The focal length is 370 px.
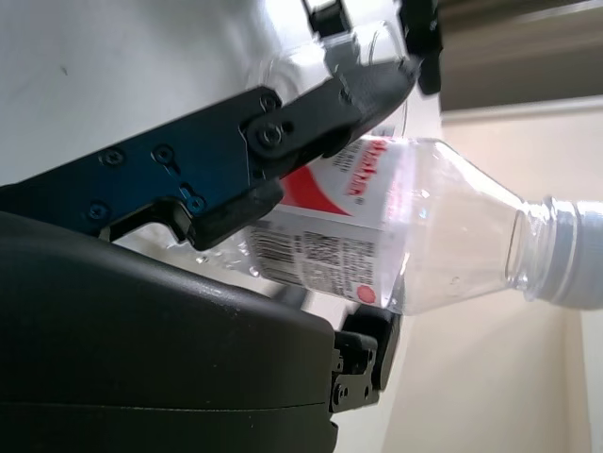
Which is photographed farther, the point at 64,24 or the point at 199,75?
the point at 199,75

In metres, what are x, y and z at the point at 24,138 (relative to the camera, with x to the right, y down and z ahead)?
(-0.098, -0.031, 0.126)

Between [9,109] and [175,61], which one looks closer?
[9,109]

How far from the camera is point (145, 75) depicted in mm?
166

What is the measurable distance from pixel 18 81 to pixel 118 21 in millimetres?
50

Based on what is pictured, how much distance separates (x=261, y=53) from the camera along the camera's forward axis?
9.38 inches

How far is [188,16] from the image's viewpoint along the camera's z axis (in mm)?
184

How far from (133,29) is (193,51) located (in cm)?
3.5

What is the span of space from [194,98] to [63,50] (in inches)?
2.52

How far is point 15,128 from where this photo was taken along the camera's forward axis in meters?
0.124

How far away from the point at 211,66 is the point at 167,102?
1.56 inches

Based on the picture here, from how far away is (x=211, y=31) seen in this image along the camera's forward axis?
0.653 ft

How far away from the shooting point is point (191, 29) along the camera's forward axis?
0.187m

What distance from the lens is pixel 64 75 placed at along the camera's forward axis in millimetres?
137

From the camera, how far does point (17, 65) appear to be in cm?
12.4

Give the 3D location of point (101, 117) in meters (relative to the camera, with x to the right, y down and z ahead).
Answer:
(-0.085, -0.045, 0.149)
